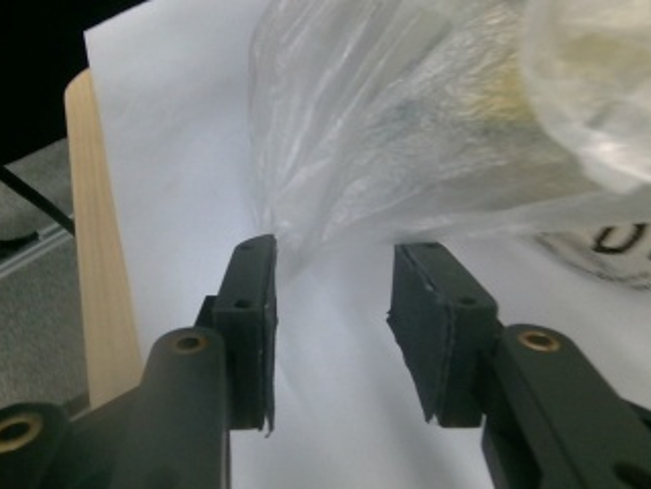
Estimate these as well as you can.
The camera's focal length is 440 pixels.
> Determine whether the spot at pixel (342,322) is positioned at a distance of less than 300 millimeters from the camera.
yes
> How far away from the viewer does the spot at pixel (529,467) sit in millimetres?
63 millimeters
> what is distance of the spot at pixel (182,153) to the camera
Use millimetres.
225 millimeters
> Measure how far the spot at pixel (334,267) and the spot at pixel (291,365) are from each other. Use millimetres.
40 millimeters
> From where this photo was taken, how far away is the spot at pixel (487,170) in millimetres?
118 millimeters
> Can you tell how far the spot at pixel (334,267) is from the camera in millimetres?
169 millimeters
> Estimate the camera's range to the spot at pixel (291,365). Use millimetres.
153 millimeters
